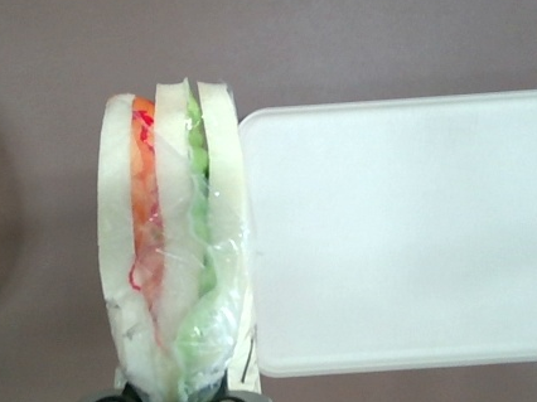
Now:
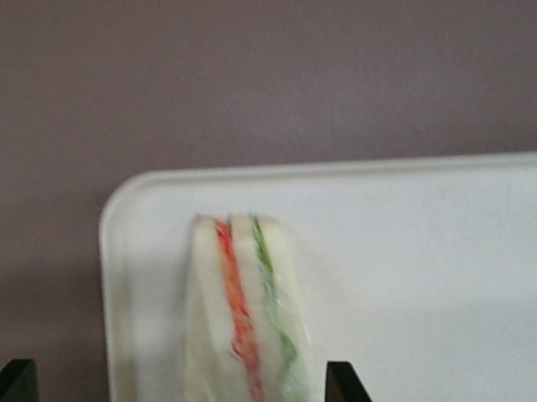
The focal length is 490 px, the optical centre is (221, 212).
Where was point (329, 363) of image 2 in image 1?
on the gripper
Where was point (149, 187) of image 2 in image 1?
[260, 122]
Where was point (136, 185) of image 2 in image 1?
[253, 121]
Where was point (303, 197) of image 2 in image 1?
[353, 126]
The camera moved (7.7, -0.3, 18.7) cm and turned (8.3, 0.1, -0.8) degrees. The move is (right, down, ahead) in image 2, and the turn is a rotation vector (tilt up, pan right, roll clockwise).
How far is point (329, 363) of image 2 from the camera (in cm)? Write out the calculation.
In image 1: it moves with the camera, so can't triangulate
Estimated depth ≈ 14.2 cm
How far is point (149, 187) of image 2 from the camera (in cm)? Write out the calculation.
In image 1: (260, 122)
Lens distortion: small
Corrected for the turn = (260, 122) rotated by (-8.3, -0.1, 0.8) degrees = (259, 195)
Parallax in x = 259 - 149 = 110 px
Pixels from centre = 259 - 221 = 38 px
Depth = (focal length * move right - pixels from centre * move ahead) / parallax = (490 * 7.7 - 38 * 18.7) / 110 = (3773 - 710.6) / 110 = 3062.4 / 110 = 27.8 cm
